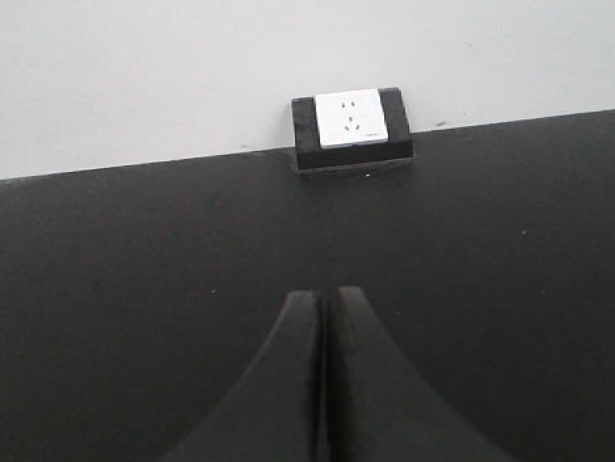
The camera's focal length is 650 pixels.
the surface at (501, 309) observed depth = 0.507 meters
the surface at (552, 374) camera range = 0.439 meters
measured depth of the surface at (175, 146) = 0.866 meters
